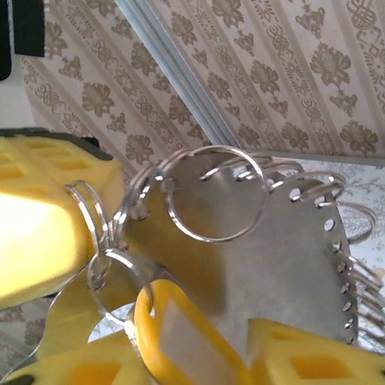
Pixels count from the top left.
> Tell me how far the end effector's fingertips are from the yellow key tag near (x=186, y=345).
approx. 2.1 cm
